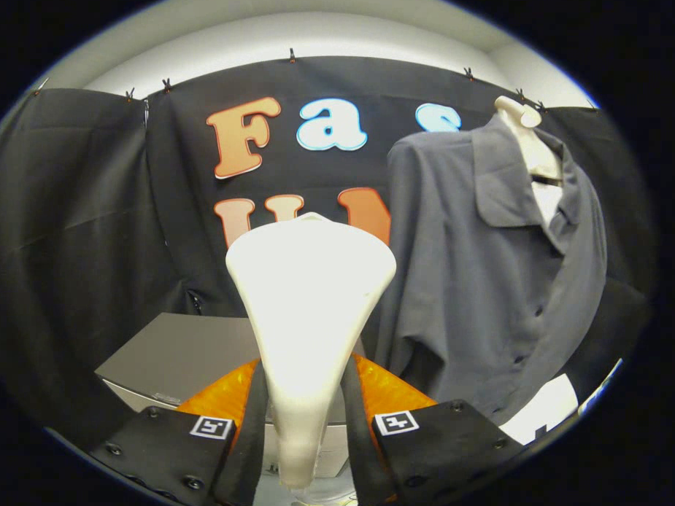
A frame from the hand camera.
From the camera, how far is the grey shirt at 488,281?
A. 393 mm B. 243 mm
B

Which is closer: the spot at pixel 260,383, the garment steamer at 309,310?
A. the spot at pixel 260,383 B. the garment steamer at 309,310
A

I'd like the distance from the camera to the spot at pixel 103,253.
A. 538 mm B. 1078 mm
A

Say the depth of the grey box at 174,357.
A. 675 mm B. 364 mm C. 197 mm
B

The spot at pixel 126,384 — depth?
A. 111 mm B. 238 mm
B

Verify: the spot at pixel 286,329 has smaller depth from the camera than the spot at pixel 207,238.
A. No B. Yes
B

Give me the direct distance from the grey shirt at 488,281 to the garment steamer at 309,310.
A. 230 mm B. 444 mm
A

